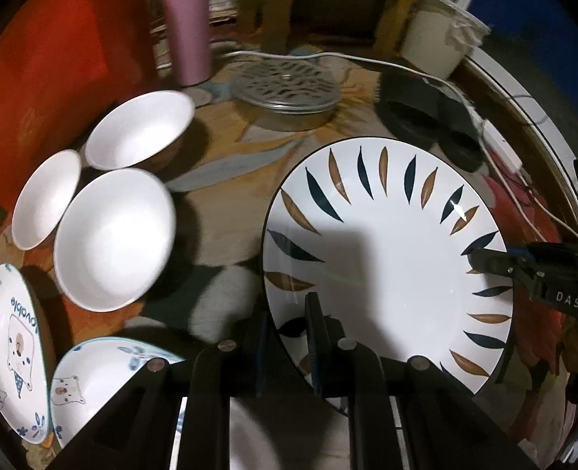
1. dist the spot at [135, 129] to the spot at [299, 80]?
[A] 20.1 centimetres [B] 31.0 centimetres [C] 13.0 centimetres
[A]
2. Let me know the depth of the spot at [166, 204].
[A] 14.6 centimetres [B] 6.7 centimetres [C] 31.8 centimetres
[A]
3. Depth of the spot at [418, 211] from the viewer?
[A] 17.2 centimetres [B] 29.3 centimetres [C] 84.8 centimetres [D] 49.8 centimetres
[A]
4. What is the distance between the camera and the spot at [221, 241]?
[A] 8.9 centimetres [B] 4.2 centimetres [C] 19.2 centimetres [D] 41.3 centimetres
[C]
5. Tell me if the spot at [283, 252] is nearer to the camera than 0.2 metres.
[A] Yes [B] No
[A]
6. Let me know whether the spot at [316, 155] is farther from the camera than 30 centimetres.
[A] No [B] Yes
[A]
